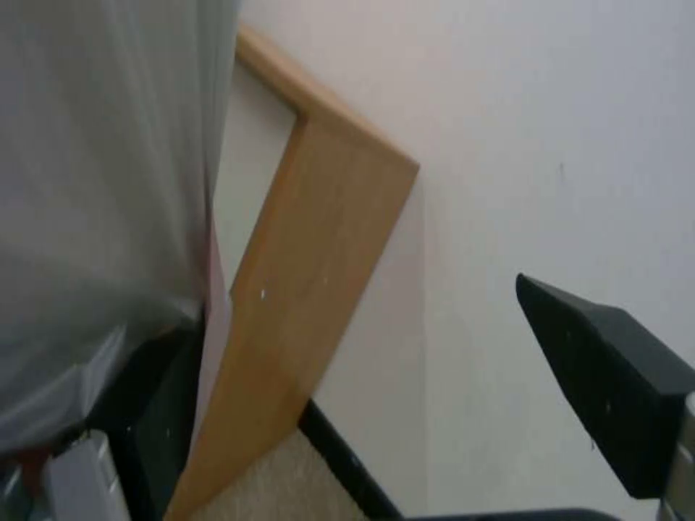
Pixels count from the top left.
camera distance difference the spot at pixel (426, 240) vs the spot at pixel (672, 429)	49.0 cm
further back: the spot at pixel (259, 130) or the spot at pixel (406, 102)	The spot at pixel (406, 102)
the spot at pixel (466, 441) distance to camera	53.8 cm
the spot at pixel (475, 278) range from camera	52.6 cm
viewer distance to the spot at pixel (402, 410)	58.7 cm
